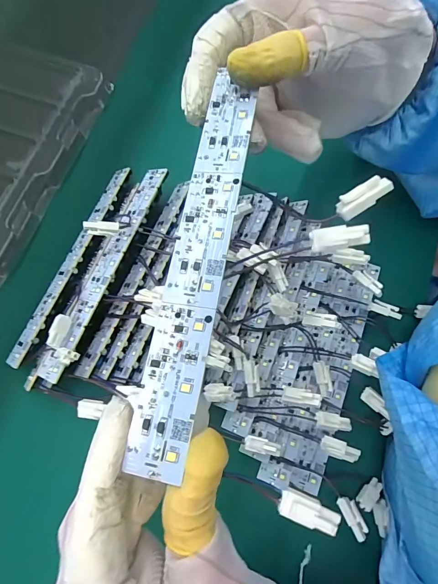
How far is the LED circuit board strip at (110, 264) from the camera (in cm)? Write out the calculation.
Endpoints: (159, 168), (44, 381)
Actual size ≈ 19.4 cm
Apparent size = √((159 - 44)² + (381 - 168)²) = 242 px
Focal length ≈ 350 px
Depth = focal length · actual size / apparent size = 350 · 19.4 / 242 = 28.1 cm
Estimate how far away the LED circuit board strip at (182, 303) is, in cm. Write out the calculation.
Endpoints: (234, 84), (150, 480)
Actual size ≈ 17.2 cm
Apparent size = √((234 - 150)² + (480 - 84)²) = 405 px
Depth = focal length · actual size / apparent size = 350 · 17.2 / 405 = 14.9 cm
